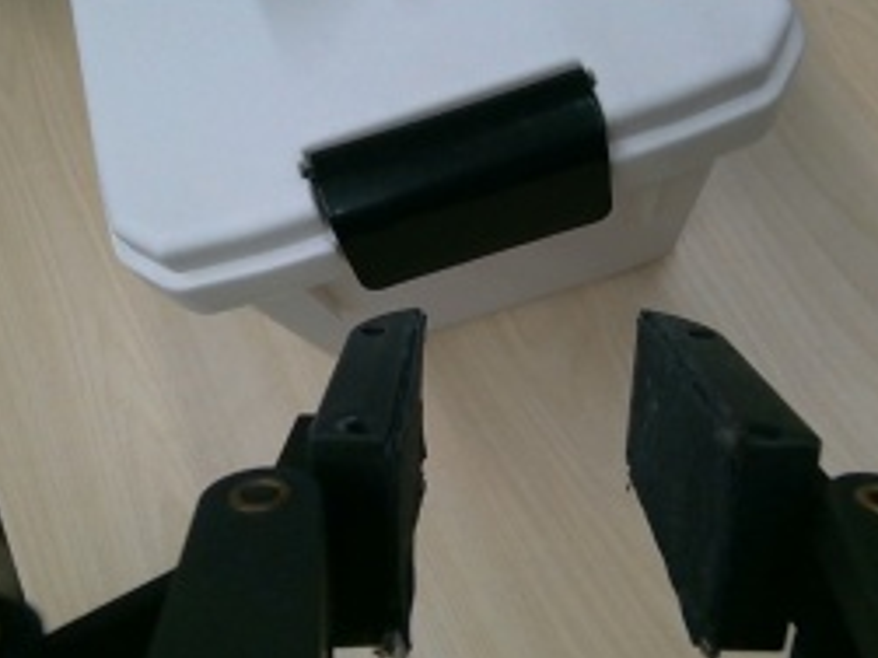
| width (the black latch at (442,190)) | 3.7cm |
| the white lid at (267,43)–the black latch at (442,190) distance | 6.0cm |
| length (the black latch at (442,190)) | 6.6cm |
